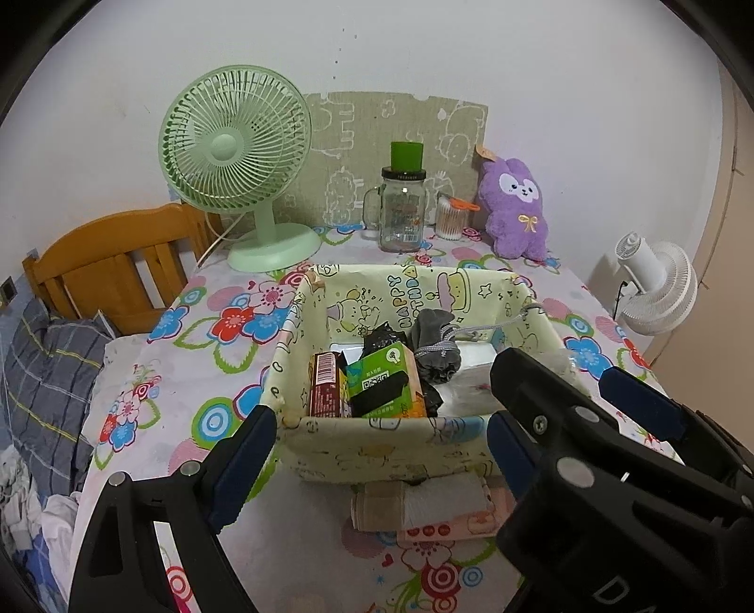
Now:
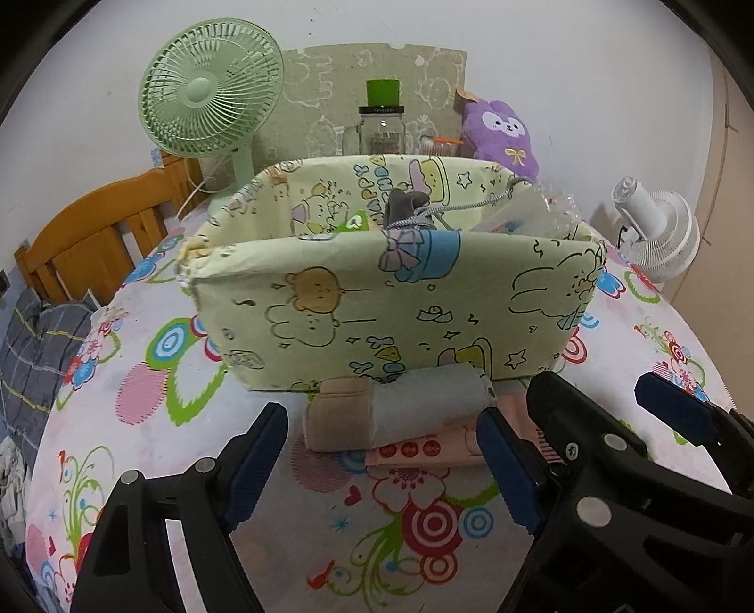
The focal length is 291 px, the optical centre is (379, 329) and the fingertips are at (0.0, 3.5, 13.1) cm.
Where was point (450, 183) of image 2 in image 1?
[472, 294]
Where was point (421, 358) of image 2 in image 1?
[442, 471]
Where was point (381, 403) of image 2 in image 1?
[411, 503]
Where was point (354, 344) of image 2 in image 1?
[395, 467]
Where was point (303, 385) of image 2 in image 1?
[349, 483]
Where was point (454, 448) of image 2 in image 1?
[459, 530]
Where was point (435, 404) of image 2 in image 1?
[449, 505]
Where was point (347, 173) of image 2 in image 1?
[381, 283]
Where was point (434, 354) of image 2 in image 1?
[451, 469]
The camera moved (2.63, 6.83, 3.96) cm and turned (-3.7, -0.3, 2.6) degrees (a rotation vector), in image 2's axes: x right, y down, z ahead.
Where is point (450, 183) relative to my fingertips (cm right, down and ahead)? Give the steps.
Match in image 1: (472, 294)
Lens distortion: too large to triangulate
Estimated depth ≈ 21.3 cm
Right of the camera ≈ 5.8 cm
Down from the camera ≈ -12.0 cm
From the fingertips = (right, down, depth) - fingertips = (5.8, -12.0, 21.3) - (0.0, 3.5, 13.1) = (5.8, -15.5, 8.2) cm
Between the fingers? no
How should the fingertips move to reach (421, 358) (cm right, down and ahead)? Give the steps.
Match in image 1: (442, 471)
Lens distortion: too large to triangulate
Estimated depth ≈ 14.4 cm
Right of the camera = (x - centre x) * depth / focal length = (421 - 379) * 14.4 / 291 = 2.1 cm
Down from the camera = (y - centre y) * depth / focal length = (358 - 329) * 14.4 / 291 = 1.4 cm
From the fingertips = (right, down, depth) - fingertips = (2.1, 1.4, 14.4) - (0.0, 3.5, 13.1) = (2.1, -2.1, 1.3) cm
Between the fingers? no
